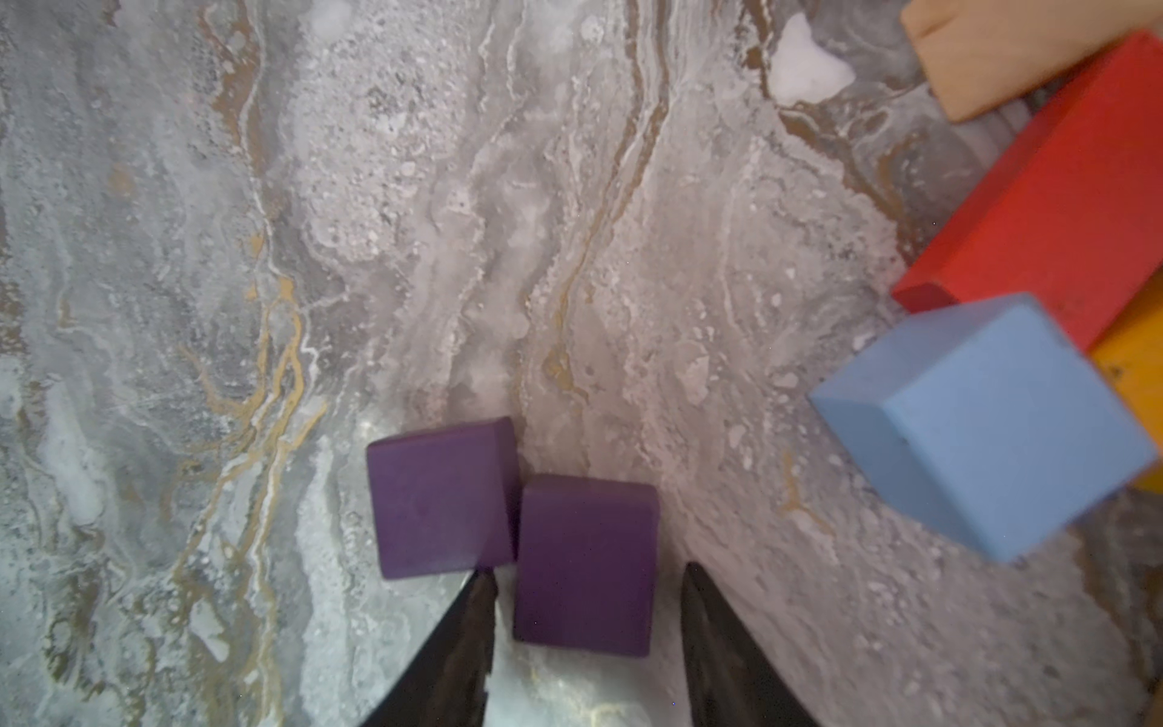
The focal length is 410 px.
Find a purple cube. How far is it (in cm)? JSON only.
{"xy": [587, 558], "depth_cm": 8.6}
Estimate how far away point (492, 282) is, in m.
0.11
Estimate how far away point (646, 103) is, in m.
0.10
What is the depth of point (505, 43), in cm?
10.7
